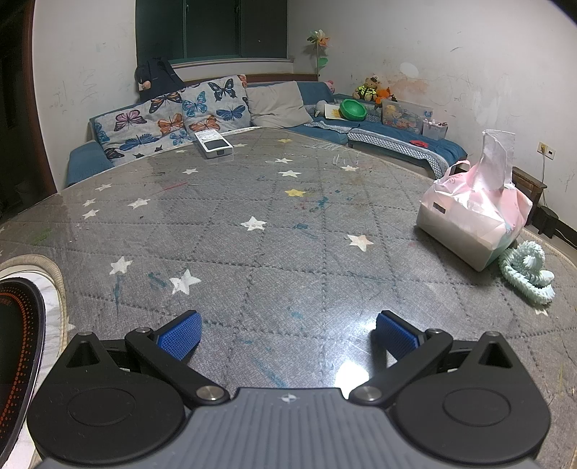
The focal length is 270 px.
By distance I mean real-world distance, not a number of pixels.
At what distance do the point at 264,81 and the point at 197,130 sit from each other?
1032 millimetres

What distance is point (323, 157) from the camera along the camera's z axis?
0.395 meters

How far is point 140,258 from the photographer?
0.207m

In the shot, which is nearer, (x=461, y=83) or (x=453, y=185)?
(x=453, y=185)

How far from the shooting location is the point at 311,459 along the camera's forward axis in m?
0.035

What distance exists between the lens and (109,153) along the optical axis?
4.132 ft

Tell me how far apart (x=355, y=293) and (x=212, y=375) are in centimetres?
10.6

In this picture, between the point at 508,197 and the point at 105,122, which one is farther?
the point at 105,122

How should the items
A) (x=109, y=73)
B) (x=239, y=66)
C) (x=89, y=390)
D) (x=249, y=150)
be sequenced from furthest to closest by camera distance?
1. (x=239, y=66)
2. (x=109, y=73)
3. (x=249, y=150)
4. (x=89, y=390)

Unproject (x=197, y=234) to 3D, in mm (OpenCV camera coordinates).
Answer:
(-83, -13, 235)

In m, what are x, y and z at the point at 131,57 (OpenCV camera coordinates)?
(-1.088, -1.331, 1.259)

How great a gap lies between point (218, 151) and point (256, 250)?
0.901 feet

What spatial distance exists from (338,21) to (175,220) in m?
3.202

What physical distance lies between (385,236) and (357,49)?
2.951m

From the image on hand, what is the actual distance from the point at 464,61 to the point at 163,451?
9.112 feet

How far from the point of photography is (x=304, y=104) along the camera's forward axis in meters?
2.198

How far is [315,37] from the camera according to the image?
7.432ft

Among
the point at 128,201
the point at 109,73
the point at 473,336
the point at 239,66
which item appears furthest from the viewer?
the point at 239,66

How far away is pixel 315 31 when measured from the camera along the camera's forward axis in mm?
2224

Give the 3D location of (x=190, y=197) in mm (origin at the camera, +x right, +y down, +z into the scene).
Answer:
(-114, -60, 295)

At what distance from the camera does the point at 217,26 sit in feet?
6.793

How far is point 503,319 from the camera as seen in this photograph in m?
0.146

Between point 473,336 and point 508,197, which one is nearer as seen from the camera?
point 473,336
